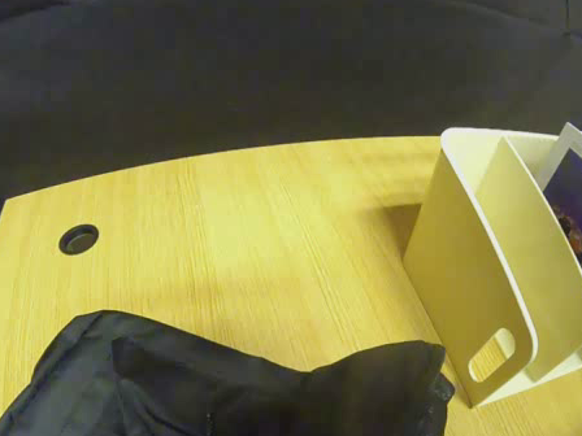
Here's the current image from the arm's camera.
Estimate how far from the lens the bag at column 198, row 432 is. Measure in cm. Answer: Roughly 26.2 centimetres.
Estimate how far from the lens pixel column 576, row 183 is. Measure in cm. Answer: Roughly 34.8 centimetres.
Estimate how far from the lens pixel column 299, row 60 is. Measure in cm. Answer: Roughly 52.0 centimetres.
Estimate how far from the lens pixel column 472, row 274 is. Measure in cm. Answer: Roughly 34.9 centimetres.
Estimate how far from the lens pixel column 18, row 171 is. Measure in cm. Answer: Roughly 53.7 centimetres.
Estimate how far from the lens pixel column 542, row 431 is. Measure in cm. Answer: Roughly 32.8 centimetres.
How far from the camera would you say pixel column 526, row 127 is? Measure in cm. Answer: Somewhere near 69.5 centimetres.
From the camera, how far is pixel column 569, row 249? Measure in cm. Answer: About 31.9 centimetres from the camera.
